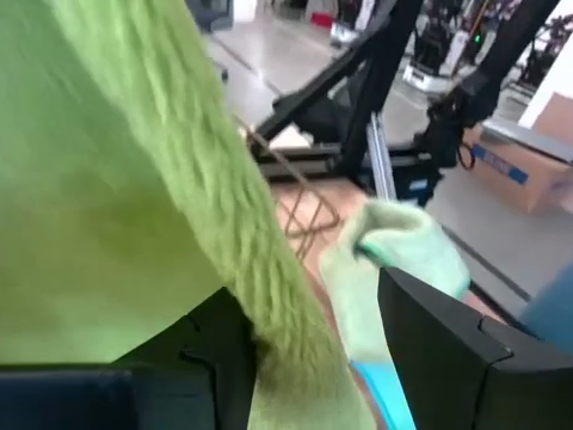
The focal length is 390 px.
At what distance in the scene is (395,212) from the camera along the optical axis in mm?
393

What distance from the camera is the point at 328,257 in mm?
361

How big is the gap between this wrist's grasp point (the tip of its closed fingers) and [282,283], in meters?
0.034

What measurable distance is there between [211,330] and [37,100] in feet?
0.248

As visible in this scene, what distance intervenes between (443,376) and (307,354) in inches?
1.07

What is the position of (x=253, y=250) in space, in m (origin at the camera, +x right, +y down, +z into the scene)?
(-0.006, 0.007, 0.076)

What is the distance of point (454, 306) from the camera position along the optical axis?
79mm

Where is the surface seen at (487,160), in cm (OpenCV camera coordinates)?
(146.7, -39.6, 278.8)

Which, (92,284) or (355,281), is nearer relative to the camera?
(92,284)

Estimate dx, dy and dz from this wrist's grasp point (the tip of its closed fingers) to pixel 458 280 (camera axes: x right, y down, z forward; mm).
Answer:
(149, 41, 248)

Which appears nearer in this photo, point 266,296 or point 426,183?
point 266,296

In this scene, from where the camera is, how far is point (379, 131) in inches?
22.01

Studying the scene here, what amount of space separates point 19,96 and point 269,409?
9.7 cm

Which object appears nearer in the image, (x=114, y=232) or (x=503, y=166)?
(x=114, y=232)

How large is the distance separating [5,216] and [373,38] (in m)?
0.481

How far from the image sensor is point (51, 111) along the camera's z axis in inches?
3.87

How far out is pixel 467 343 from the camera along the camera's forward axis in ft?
0.208

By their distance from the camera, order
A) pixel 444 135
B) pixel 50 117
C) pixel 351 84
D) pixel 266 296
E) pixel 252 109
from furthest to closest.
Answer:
pixel 252 109, pixel 444 135, pixel 351 84, pixel 50 117, pixel 266 296

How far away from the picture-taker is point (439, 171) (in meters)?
0.718

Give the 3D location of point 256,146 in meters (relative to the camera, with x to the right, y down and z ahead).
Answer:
(-0.039, -0.089, 0.505)

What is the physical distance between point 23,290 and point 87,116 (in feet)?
0.181

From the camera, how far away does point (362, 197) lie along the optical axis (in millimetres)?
553

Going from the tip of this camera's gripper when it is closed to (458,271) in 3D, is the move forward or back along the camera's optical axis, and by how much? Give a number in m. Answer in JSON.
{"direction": "forward", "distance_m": 0.252}

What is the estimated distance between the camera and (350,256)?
1.146 feet

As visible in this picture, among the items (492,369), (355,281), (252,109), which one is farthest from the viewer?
(252,109)

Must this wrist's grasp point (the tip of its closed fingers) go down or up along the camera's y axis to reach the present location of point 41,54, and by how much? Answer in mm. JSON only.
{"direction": "up", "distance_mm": 59}
